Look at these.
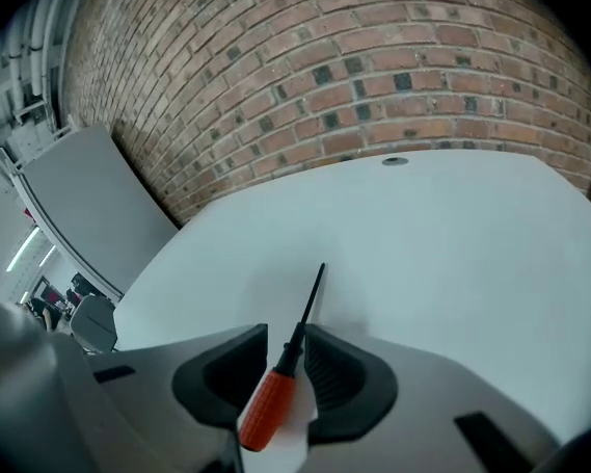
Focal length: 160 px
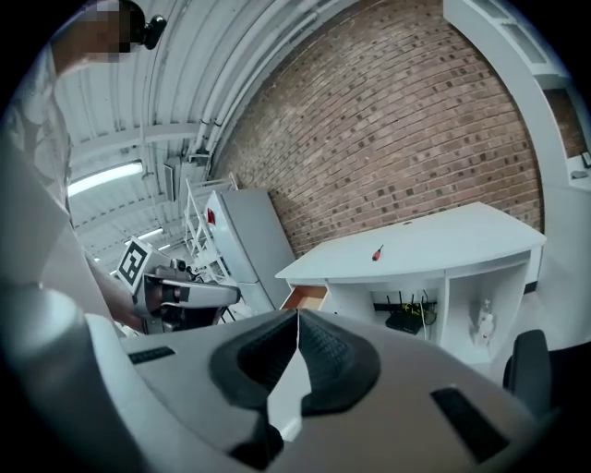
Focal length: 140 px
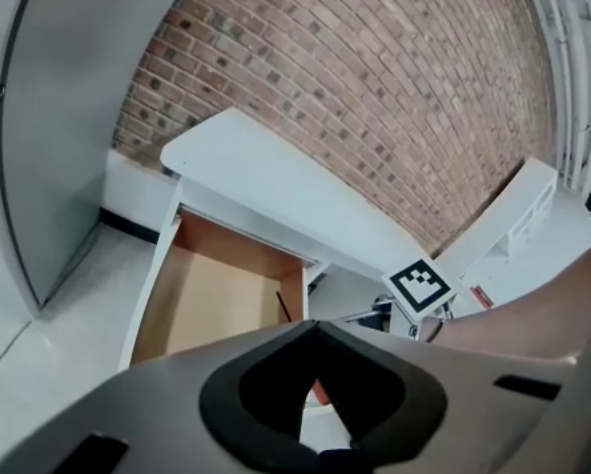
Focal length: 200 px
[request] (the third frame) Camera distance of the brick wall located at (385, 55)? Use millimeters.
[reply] The distance between the camera and the brick wall located at (385, 55) comes out to 580mm.
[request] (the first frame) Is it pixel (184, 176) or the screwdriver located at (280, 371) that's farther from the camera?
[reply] Of the pair pixel (184, 176) and the screwdriver located at (280, 371), the one farther out is pixel (184, 176).
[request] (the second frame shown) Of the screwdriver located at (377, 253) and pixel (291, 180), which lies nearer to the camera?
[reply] The screwdriver located at (377, 253) and pixel (291, 180) differ in depth, and the closer of them is the screwdriver located at (377, 253).
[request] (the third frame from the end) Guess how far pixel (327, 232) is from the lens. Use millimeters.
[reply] The range from the camera to pixel (327, 232) is 222mm.
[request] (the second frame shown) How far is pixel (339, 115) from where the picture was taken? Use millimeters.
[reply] Seen from the camera, pixel (339, 115) lies at a depth of 800mm.
